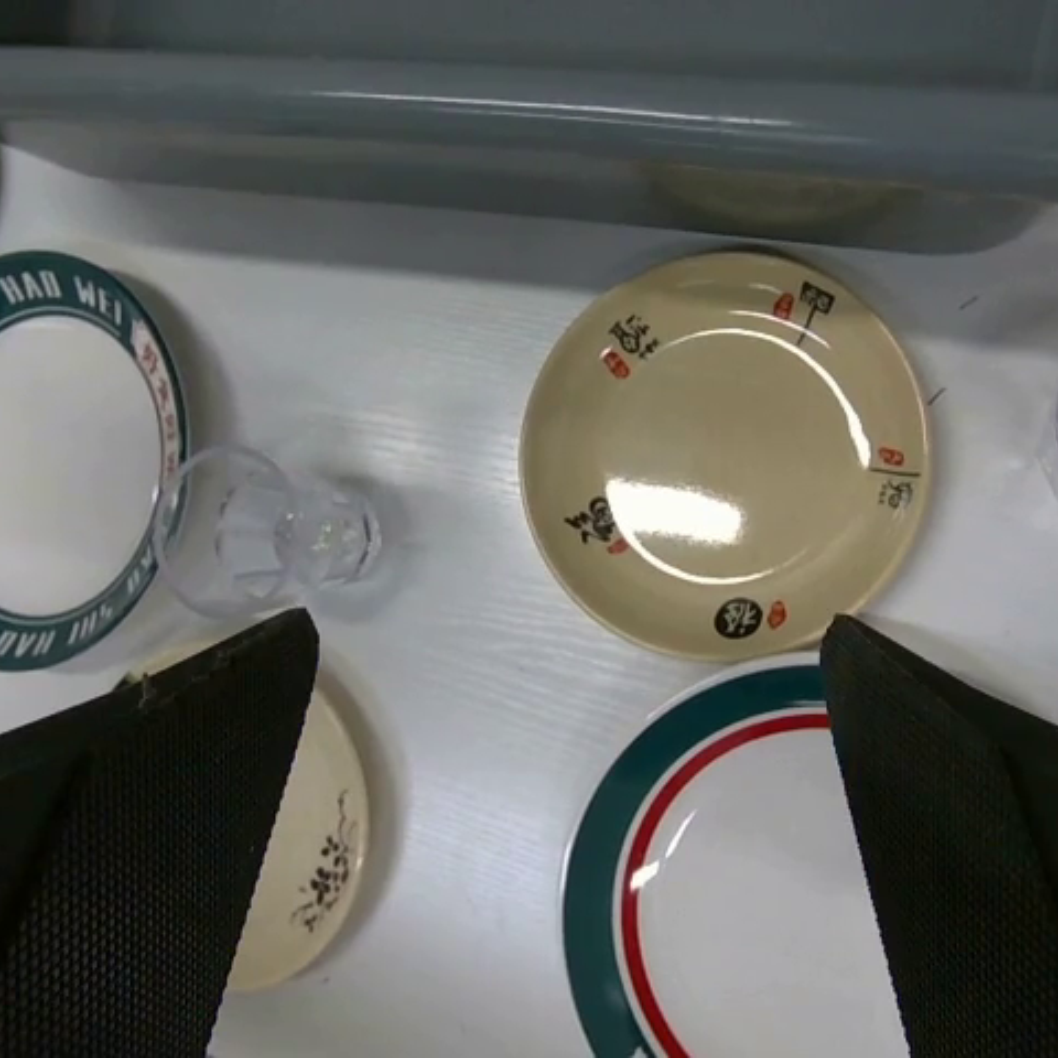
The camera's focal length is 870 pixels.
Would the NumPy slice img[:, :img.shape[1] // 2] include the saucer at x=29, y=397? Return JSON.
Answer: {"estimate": "yes"}
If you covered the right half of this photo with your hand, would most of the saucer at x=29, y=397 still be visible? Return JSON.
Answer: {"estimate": "yes"}
